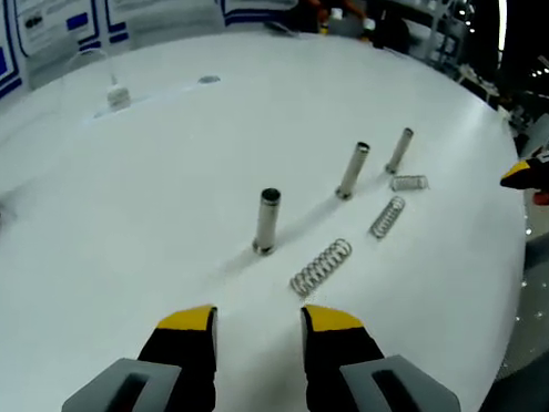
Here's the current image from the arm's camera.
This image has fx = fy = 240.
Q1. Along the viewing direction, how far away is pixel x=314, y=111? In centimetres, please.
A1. around 32.8 cm

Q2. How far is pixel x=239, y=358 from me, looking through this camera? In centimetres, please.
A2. around 12.0 cm

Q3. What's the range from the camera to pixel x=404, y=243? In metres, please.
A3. around 0.189 m

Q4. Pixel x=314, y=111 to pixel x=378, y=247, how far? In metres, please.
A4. around 0.229 m

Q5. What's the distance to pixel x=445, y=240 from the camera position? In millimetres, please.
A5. around 194 mm

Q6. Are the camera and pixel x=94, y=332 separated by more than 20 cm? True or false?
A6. false

